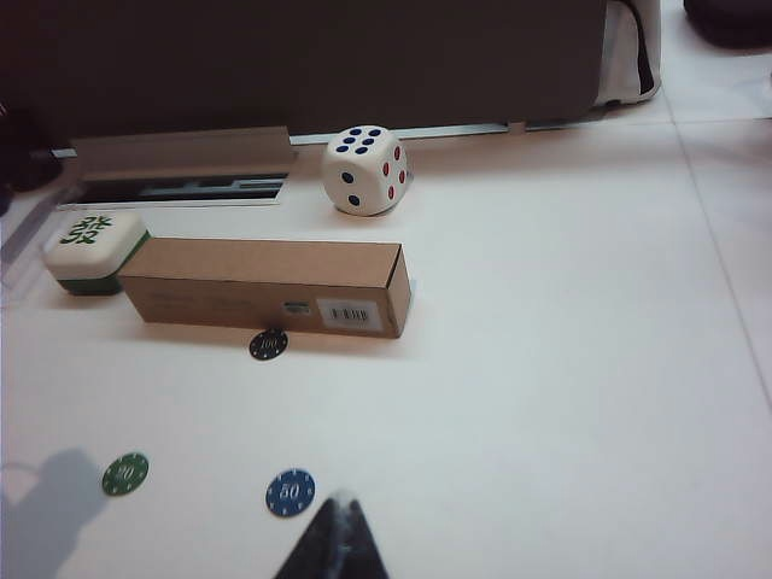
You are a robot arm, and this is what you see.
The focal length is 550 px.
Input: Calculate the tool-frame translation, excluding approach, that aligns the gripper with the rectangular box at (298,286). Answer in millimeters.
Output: Shift 87 mm left and 185 mm down.
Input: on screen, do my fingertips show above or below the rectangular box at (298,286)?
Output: The fingertips appear below the rectangular box at (298,286) in the shot.
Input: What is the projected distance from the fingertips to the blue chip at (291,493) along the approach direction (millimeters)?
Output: The blue chip at (291,493) is 218 mm ahead.
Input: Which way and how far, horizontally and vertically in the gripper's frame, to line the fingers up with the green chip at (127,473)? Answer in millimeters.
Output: The gripper should go 221 mm left and 297 mm down.
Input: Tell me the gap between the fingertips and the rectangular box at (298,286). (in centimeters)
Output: Approximately 42.6 cm.
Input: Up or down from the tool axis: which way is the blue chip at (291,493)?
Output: In the gripper frame, the vertical direction toward the blue chip at (291,493) is down.
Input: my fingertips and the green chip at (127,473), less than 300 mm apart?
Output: no
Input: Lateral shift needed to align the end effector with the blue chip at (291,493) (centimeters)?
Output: Should be 7.5 cm left.
